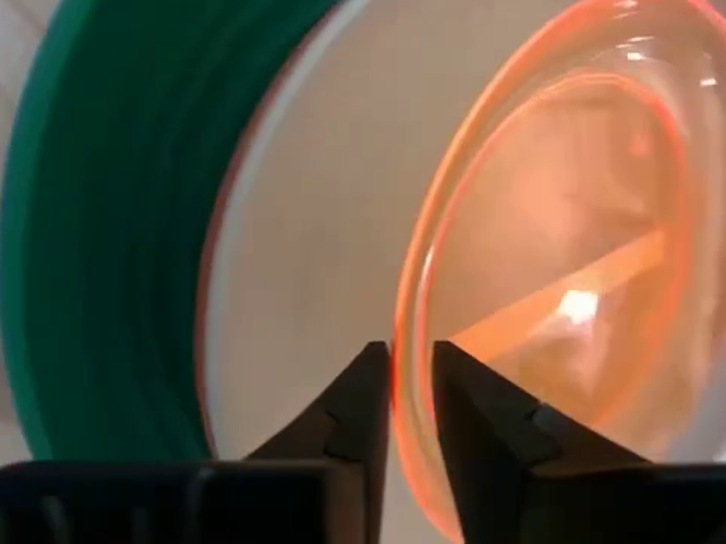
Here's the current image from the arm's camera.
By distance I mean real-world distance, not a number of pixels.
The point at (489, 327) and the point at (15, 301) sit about five inches from each other.
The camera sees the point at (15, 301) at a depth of five inches.
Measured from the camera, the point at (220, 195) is five inches away.
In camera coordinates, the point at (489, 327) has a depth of seven inches.
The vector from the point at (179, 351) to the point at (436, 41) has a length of five inches.
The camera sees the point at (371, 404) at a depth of three inches.
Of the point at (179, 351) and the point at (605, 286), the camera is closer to the point at (179, 351).
